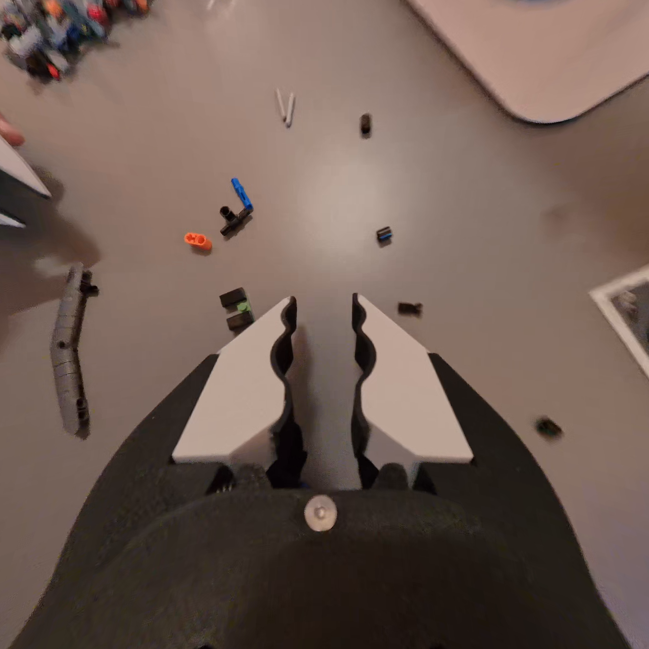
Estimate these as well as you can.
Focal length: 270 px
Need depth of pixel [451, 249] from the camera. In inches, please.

6.5 in.

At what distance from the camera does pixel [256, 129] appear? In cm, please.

Close to 19.5 cm.

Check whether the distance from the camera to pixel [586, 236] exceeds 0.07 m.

yes

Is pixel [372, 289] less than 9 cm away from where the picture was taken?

no

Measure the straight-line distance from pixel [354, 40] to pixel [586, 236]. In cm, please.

Roughly 20.3 cm in a straight line.

